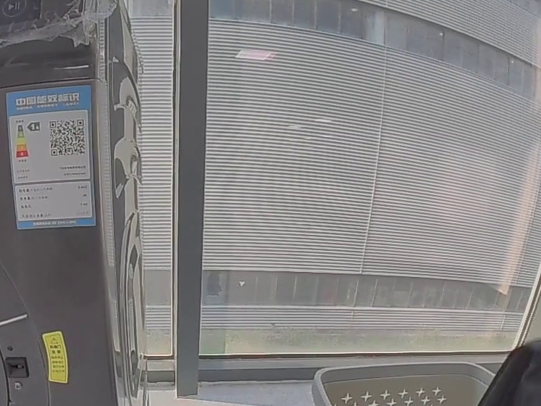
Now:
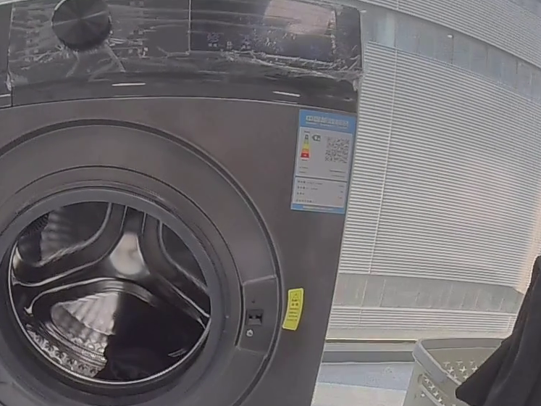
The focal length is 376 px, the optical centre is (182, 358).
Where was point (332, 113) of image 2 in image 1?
[49, 89]
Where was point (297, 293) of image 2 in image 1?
[55, 338]
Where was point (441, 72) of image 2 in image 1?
[389, 47]
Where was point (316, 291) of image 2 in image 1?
[80, 332]
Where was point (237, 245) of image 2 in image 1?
out of view
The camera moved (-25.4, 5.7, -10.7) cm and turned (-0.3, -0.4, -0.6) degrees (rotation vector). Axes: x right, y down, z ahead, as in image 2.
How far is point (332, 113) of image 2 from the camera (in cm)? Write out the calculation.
Same point in image 1: (49, 89)
Lens distortion: too large to triangulate
Depth by eye ≈ 34.3 cm
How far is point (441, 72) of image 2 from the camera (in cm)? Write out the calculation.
Same point in image 1: (389, 47)
Lens distortion: too large to triangulate
Depth by eye ≈ 91.0 cm
